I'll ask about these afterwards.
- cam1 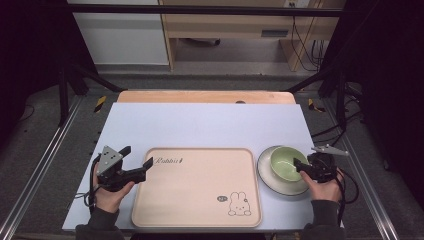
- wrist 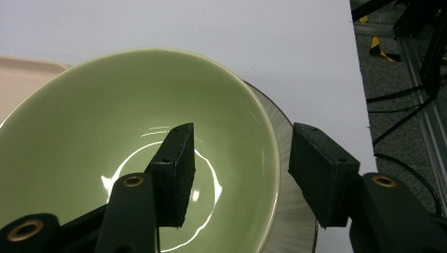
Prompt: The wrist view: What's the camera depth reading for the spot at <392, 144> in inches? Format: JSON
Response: {"estimate_in": 42.1}

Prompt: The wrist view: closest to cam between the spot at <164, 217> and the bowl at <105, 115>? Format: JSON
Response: {"estimate": "spot at <164, 217>"}

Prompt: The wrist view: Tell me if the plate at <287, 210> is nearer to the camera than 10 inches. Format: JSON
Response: {"estimate": true}

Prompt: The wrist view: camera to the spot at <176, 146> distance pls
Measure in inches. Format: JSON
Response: {"estimate_in": 3.2}

